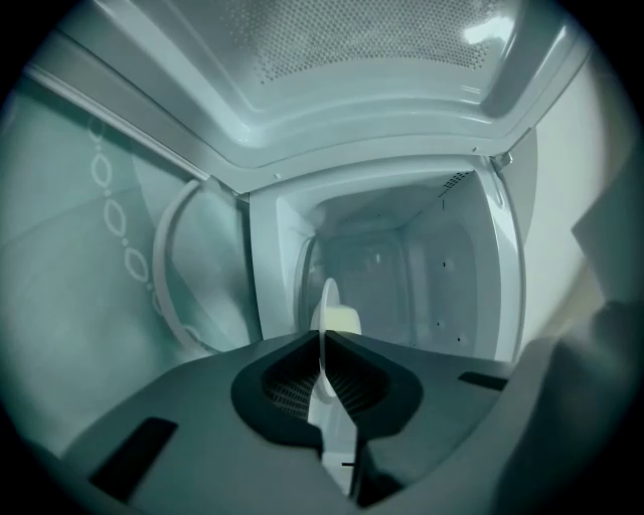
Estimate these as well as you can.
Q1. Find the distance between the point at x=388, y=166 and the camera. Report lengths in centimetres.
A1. about 10 cm

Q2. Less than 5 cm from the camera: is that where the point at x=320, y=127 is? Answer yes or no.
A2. no

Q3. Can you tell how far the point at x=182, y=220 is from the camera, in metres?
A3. about 0.08 m

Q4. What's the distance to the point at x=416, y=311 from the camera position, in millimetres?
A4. about 280 mm

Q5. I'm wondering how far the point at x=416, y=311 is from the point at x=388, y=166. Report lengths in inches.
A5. about 12 in

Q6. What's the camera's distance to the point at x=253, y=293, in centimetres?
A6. about 14 cm

